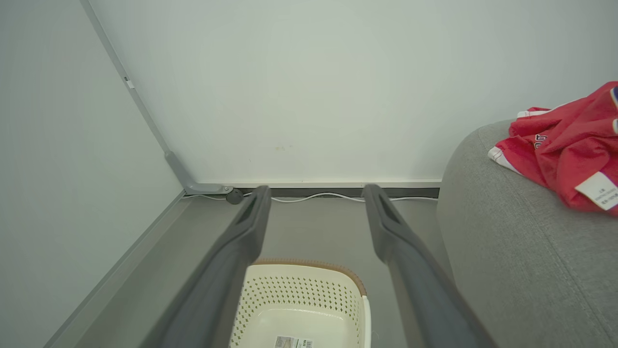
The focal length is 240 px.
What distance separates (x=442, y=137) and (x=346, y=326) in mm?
487

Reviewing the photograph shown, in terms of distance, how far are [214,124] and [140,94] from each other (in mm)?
237

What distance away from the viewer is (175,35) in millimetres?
581

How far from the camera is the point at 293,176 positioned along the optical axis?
0.769 m

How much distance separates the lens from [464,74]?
50.6 centimetres

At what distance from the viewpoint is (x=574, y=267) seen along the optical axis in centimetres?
19.6

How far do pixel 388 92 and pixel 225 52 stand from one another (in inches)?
16.16

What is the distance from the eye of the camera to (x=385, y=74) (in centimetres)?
54.1

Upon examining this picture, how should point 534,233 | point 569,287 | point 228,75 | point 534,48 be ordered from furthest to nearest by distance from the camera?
point 228,75 > point 534,48 > point 534,233 > point 569,287

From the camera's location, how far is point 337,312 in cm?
46.8

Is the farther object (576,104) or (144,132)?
(144,132)

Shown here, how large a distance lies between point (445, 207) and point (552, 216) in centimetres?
22.7

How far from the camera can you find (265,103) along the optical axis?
64.3 centimetres

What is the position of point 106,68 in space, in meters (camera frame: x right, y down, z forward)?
(-0.537, -0.276, 0.606)

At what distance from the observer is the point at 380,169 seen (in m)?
0.690

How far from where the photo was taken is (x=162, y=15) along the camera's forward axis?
1.832 ft

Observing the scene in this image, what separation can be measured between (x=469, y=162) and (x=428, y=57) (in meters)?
0.257

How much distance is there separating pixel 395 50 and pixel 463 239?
39.7 cm

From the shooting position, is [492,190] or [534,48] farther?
[534,48]

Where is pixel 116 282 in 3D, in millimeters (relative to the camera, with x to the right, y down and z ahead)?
(-511, 291, 606)

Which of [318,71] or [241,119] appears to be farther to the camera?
[241,119]

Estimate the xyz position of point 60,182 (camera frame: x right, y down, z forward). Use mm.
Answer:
(-552, 21, 500)

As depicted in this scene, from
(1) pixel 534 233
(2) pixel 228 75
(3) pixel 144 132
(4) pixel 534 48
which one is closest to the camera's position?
(1) pixel 534 233
